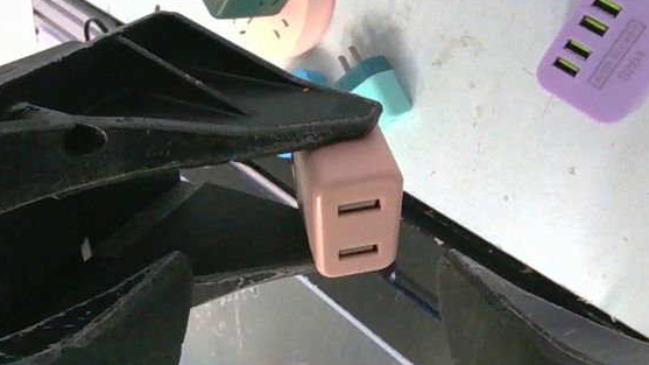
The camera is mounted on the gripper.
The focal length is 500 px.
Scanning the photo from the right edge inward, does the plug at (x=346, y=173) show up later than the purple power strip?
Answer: yes
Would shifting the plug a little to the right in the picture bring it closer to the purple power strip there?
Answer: yes
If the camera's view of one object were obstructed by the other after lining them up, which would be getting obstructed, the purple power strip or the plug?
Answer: the purple power strip
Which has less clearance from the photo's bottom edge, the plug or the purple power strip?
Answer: the plug
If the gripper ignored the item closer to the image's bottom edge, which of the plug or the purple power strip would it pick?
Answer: the purple power strip
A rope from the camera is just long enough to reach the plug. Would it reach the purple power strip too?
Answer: no
